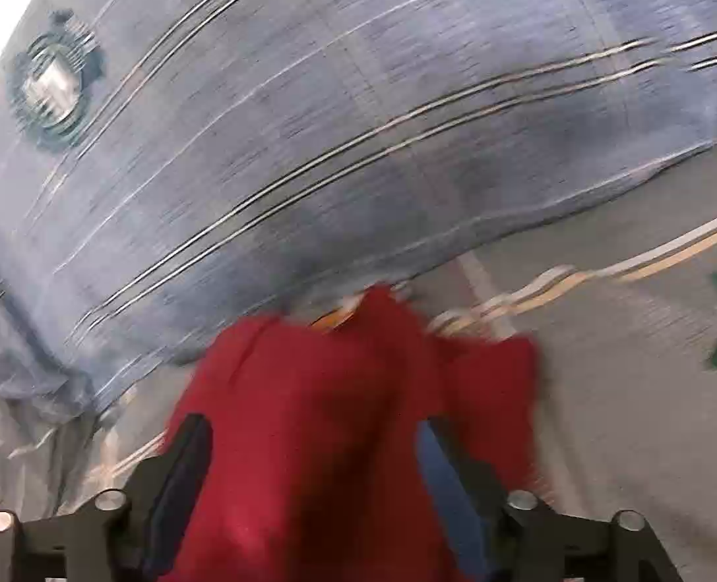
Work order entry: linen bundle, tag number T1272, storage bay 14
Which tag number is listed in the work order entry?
Tag number T1272
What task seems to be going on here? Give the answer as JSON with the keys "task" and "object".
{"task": "picking up or handling a cloth", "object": "red cloth"}
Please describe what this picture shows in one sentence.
A dark two-fingered gripper is over a crumpled red cloth lying on a grey striped sheet, beside a blue-grey striped pillow or similar piece of fabric.
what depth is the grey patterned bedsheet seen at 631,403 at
It's 13.9 cm away.
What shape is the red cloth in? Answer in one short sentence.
It is bunched into an irregular, folded heap.
